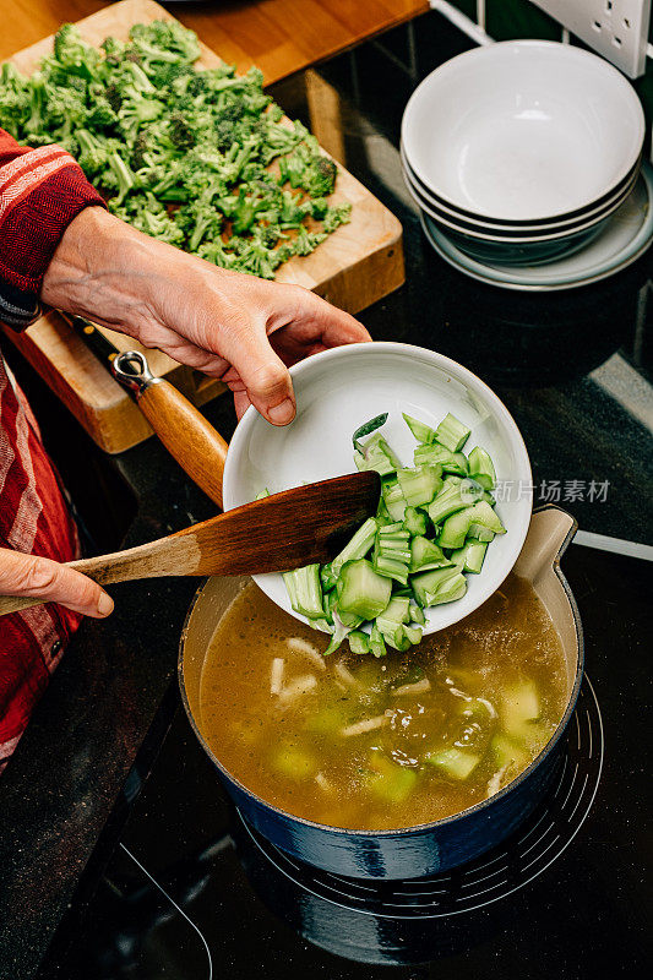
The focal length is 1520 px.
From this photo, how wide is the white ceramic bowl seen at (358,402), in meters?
That'd be about 0.145 meters.
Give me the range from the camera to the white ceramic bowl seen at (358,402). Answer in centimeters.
The depth is 76.9 centimeters.
